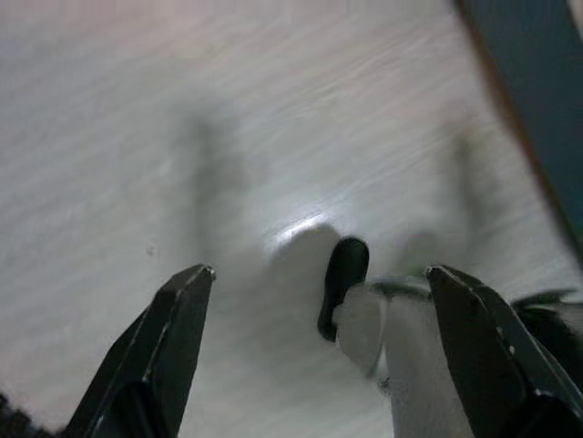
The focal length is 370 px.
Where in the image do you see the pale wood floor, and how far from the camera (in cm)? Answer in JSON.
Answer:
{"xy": [181, 109], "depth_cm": 65.3}

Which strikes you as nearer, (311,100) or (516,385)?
(516,385)

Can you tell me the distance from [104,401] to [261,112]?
0.630 meters

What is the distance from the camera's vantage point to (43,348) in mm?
677

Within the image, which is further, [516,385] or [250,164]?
[250,164]

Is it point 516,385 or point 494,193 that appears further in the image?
point 494,193

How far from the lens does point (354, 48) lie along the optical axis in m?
0.655

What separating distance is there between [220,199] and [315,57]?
0.984ft

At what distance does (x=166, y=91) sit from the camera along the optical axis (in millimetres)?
654

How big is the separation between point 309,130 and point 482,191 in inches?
13.05

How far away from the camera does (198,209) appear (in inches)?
25.77

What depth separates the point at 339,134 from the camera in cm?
65.8

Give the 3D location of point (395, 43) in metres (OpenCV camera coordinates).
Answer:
(0.179, -0.311, 0.657)

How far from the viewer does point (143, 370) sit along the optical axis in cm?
6.7

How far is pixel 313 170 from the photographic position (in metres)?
0.659

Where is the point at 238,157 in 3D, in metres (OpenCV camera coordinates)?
(-0.100, -0.108, 0.654)

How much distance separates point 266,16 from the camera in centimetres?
64.9

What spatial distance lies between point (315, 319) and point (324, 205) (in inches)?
8.18
